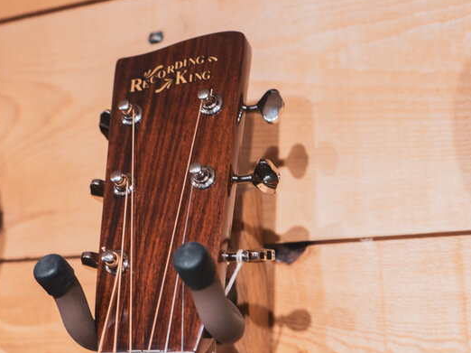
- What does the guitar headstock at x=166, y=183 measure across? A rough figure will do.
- 6 centimetres.
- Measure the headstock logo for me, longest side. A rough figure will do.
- 4 centimetres.
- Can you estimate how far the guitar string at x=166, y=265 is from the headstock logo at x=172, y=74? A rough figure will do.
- 10 centimetres.
